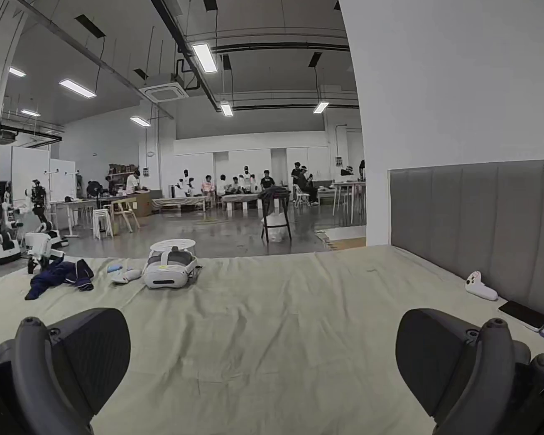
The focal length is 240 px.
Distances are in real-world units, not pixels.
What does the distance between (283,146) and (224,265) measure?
657.3 centimetres

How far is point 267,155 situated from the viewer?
7.127 meters

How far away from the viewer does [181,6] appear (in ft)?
12.215

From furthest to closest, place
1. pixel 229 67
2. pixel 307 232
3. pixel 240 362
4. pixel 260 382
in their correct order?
pixel 229 67 → pixel 307 232 → pixel 240 362 → pixel 260 382

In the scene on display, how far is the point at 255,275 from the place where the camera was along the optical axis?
86.0 centimetres

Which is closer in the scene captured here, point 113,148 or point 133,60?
point 133,60

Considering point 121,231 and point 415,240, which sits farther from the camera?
point 121,231

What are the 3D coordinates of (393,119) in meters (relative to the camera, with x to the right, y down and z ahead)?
(0.645, -0.503, 1.069)

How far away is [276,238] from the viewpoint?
10.763 feet

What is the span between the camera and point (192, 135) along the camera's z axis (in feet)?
23.224

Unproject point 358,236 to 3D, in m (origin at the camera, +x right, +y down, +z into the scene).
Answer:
(1.200, 0.274, 3.160)

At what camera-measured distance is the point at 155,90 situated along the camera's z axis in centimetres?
463.8

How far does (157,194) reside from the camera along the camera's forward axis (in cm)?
685.1

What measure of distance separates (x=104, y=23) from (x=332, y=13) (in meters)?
5.682

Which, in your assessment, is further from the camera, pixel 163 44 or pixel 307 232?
pixel 163 44

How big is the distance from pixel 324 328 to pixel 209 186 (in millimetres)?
6883

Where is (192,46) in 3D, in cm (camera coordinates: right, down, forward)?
(-141.7, -303.1, 331.1)

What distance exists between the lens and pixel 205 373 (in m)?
0.368

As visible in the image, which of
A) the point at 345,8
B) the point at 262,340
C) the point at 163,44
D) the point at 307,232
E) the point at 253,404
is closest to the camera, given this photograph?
the point at 253,404

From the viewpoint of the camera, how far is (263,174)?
7076mm

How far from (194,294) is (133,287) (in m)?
0.246

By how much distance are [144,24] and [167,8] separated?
7.395 ft

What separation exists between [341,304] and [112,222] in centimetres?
471.6
